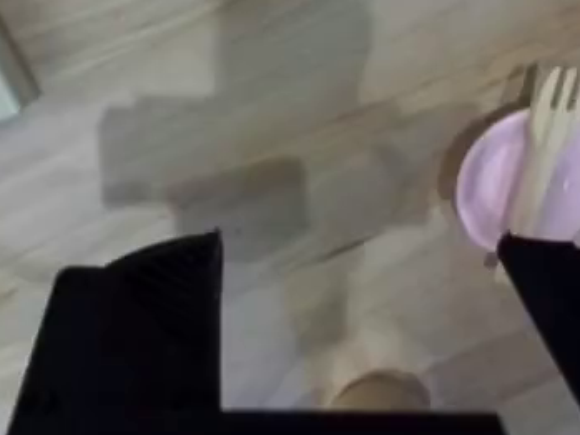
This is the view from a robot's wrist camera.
In this picture, how far from the camera is the spot at x=439, y=293? Use millimetres. Just the number.
Answer:
343
From the camera, how far is the wooden fork @ x=550, y=136? Use millimetres. Just the number.
Answer:
306
Which is the closer of the two, the spot at x=88, y=25 or the pink plate @ x=494, y=185?
Answer:
spot at x=88, y=25
What's the length of the vector from the pink plate @ x=494, y=185 to the wooden fork @ x=550, y=136? Use millimetres. Just the number.
Answer:
35
Range to the spot at x=567, y=183? Use millimetres. Just the number.
Answer:
330
How far off is the spot at x=341, y=170 from whoever took this picture? Use millimetres. Just the number.
Answer:
308
I want to know how far the spot at x=379, y=150 is from the camera. Use millimetres. Just the number.
Answer:
309
